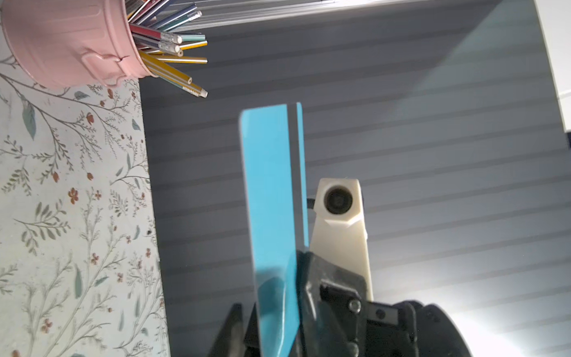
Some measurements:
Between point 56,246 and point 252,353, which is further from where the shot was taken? Point 56,246.
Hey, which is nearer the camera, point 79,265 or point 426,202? Point 79,265.
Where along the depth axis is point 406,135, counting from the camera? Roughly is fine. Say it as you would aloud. Six hundred twenty-eight millimetres.
